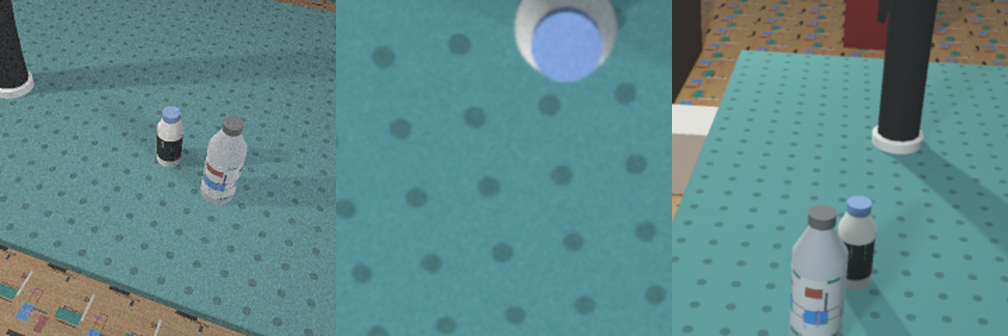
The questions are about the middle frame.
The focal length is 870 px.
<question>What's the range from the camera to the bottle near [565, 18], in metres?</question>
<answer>0.357 metres</answer>
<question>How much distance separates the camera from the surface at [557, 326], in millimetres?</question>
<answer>546 millimetres</answer>
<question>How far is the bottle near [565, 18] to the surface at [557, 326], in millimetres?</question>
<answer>248 millimetres</answer>
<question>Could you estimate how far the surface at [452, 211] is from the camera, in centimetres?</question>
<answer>52.0 centimetres</answer>
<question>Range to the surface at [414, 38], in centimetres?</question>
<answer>48.3 centimetres</answer>
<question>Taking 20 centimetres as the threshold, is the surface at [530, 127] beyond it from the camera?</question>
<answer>yes</answer>
